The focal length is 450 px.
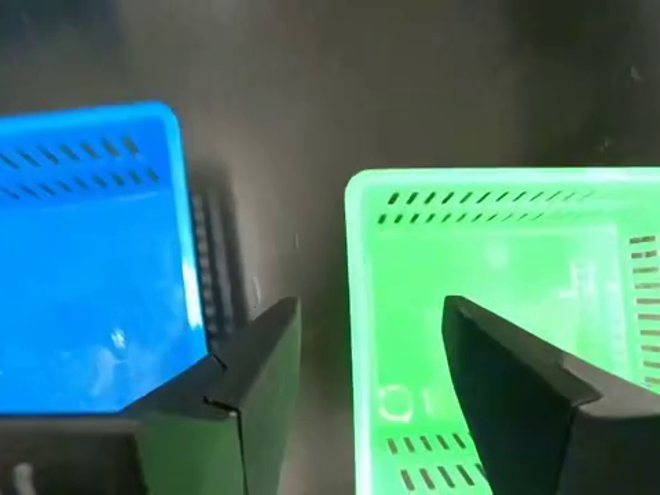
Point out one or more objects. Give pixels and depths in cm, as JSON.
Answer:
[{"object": "green basket", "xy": [550, 288], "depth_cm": 21.0}, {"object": "blue basket", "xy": [41, 261], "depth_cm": 19.5}]

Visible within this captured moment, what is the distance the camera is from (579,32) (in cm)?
23.1

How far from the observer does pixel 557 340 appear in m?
0.206

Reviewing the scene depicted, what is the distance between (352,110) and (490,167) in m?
0.072

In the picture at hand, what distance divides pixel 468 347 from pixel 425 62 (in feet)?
0.568

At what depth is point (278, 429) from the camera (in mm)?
82

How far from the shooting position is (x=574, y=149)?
0.222 metres

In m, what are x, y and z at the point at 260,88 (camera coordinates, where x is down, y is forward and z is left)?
(-0.075, 0.215, 0.033)

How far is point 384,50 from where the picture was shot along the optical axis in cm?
22.2

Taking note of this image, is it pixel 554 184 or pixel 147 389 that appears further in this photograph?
pixel 147 389

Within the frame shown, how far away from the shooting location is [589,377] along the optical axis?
68 millimetres

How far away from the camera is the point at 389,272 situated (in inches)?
8.07

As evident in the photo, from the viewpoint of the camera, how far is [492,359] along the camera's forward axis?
8.2cm

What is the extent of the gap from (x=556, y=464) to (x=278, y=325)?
52 millimetres

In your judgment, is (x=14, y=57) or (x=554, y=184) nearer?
(x=554, y=184)

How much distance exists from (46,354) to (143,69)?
0.439 ft

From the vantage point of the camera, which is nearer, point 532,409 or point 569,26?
point 532,409

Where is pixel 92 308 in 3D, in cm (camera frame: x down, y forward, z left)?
(2.6, 19.4, 10.1)
